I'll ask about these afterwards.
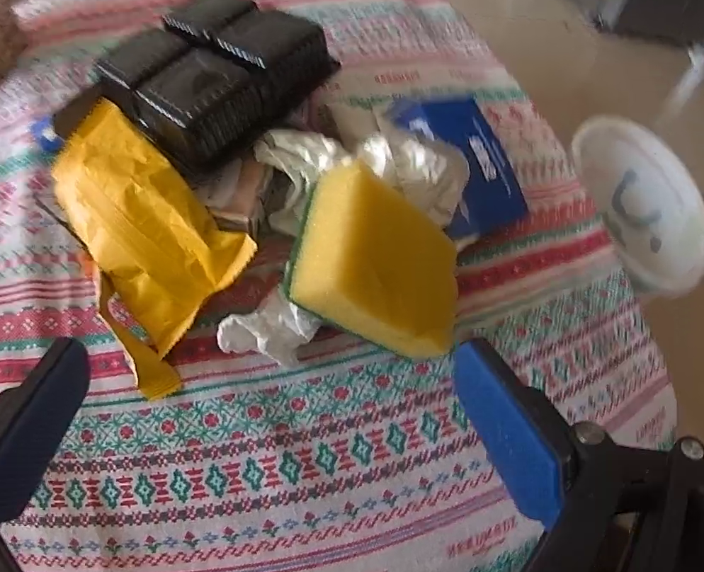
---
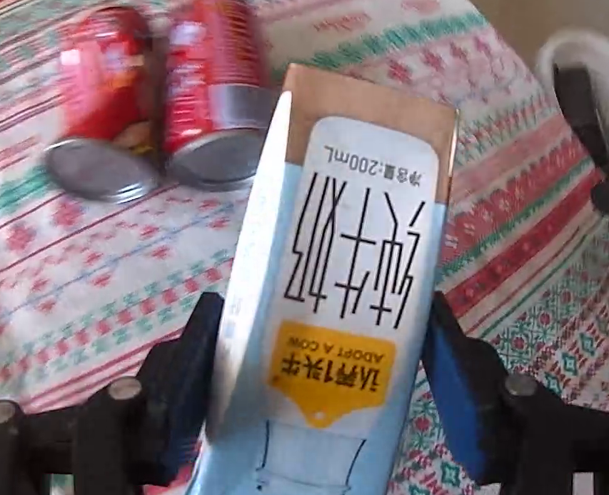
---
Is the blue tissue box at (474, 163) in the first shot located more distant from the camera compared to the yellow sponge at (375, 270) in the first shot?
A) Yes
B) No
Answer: A
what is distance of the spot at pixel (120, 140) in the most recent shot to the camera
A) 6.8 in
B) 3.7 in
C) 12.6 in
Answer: A
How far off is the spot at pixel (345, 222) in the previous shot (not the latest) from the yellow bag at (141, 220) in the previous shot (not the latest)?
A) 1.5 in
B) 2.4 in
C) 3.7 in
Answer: C
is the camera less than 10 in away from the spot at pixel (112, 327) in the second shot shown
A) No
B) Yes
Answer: B
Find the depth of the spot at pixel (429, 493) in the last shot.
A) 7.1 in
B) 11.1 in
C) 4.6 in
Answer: A
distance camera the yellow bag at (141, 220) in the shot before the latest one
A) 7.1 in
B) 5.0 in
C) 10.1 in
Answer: A
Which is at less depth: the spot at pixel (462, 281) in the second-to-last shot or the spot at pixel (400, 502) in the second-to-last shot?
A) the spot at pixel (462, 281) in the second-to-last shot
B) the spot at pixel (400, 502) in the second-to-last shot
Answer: B
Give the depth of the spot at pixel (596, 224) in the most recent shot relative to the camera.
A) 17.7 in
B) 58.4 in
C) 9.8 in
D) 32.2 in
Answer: C
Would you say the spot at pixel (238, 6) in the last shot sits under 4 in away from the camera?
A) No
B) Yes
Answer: A
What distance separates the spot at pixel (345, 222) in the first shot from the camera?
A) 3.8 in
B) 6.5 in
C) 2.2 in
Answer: B
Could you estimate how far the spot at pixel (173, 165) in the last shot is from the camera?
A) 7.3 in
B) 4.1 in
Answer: A
